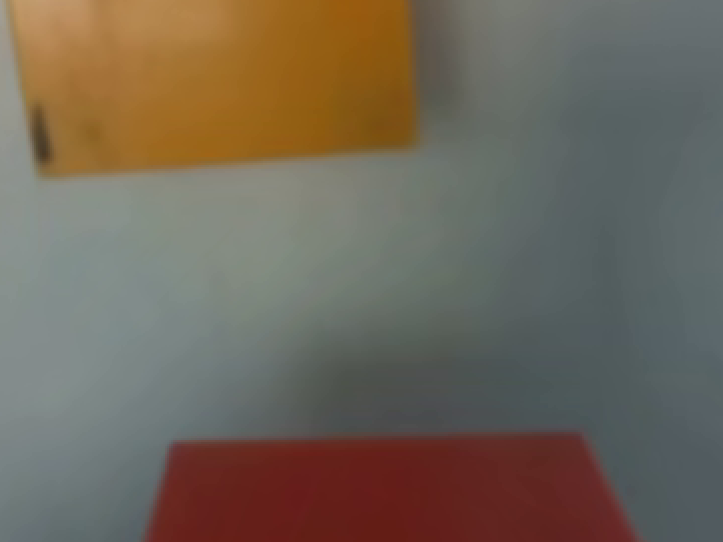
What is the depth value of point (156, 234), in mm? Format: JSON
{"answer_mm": 169}

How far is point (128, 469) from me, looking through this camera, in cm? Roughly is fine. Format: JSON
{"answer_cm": 18}

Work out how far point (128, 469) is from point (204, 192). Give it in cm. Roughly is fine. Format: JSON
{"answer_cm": 4}

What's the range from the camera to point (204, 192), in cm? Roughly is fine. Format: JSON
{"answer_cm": 17}

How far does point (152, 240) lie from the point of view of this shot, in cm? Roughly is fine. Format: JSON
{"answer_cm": 17}

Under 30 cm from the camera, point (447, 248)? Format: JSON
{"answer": true}

